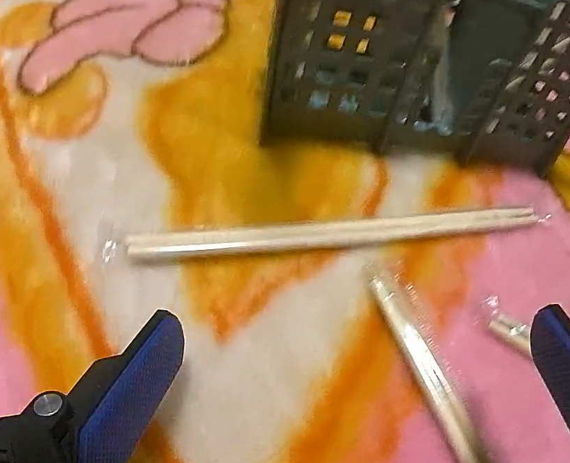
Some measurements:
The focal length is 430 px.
What's the camera depth reading for the spot at (253, 219)? Round it. Don't use digits.
Seventeen centimetres.
What's the distance from my viewpoint to the spot at (172, 424)? Round it. Don't use digits.
Twelve centimetres.
Find the depth of the spot at (489, 126). Round it. Don't use digits.
Twenty centimetres.
How far is the spot at (508, 26) from me, looking through this camera? Round it. Don't use digits.
Fifteen centimetres.
how far the spot at (489, 126) from the spot at (5, 355)
Round it. Don't use digits.
Twenty-four centimetres.
